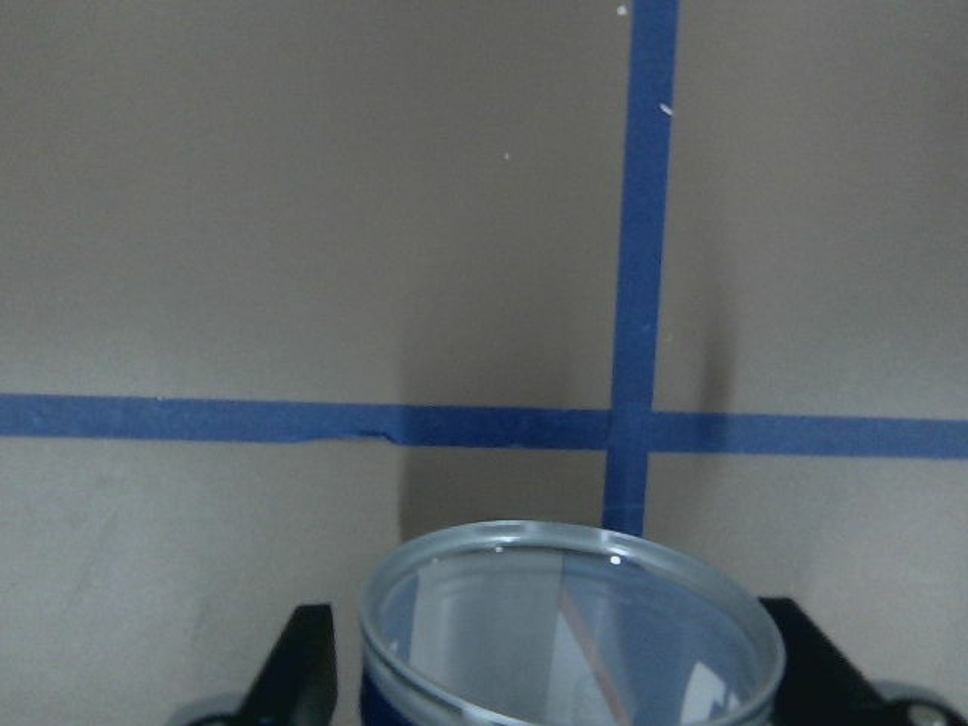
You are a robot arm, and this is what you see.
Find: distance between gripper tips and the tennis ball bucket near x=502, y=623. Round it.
1 centimeter
